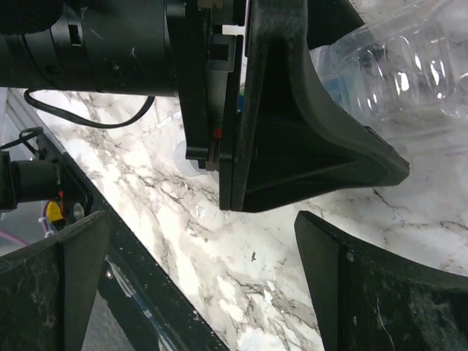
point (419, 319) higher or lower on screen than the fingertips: Lower.
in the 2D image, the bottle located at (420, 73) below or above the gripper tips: Above.
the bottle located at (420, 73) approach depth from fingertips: 2.9 in.
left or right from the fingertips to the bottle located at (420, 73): Right.
